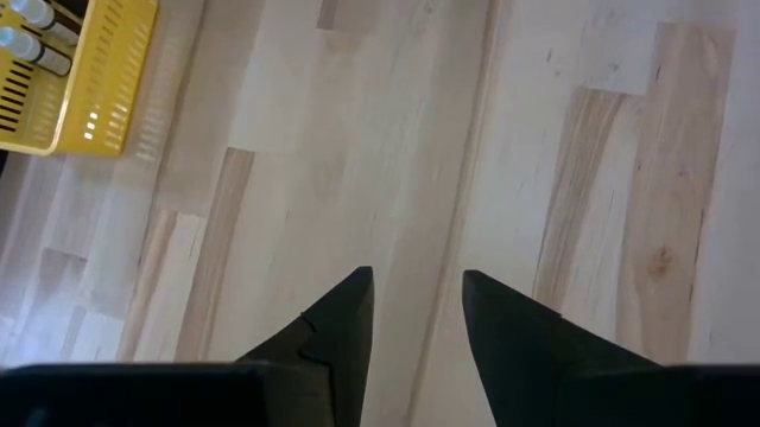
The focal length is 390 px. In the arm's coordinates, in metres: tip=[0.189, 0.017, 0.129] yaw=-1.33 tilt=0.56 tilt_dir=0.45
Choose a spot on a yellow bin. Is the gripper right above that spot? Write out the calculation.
Yellow bin: at (64, 113)
Spot straight below the gripper: (428, 288)
Gap right in the image ≈ -0.212 m
Gap up in the image ≈ 0.104 m
Image right, in the arm's axes = (cos(yaw), sin(yaw)) = (cos(-1.33), sin(-1.33)) = (0.238, -0.971)
Image up, in the arm's axes = (-sin(yaw), cos(yaw)) = (0.971, 0.238)
Move = gap right × image right + gap up × image up = -0.212 × (0.238, -0.971) + 0.104 × (0.971, 0.238) = (0.051, 0.231) m
Goal = tip + move = (0.189, 0.017) + (0.051, 0.231) = (0.240, 0.248) m
Distance to move = √(0.051² + 0.231²) = 0.237 m
Lined up (within 0.02 m)? 0.237 ≥ 0.02, so no
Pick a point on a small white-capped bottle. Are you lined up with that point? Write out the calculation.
Small white-capped bottle: at (25, 46)
Spot straight below the gripper: (428, 288)
Gap right in the image ≈ -0.274 m
Gap up in the image ≈ 0.167 m
Image right, in the arm's axes = (cos(yaw), sin(yaw)) = (cos(-1.33), sin(-1.33)) = (0.238, -0.971)
Image up, in the arm's axes = (-sin(yaw), cos(yaw)) = (0.971, 0.238)
Move = gap right × image right + gap up × image up = -0.274 × (0.238, -0.971) + 0.167 × (0.971, 0.238) = (0.097, 0.306) m
Goal = tip + move = (0.189, 0.017) + (0.097, 0.306) = (0.286, 0.323) m
Distance to move = √(0.097² + 0.306²) = 0.321 m
Lined up (within 0.02 m)? 0.321 ≥ 0.02, so no
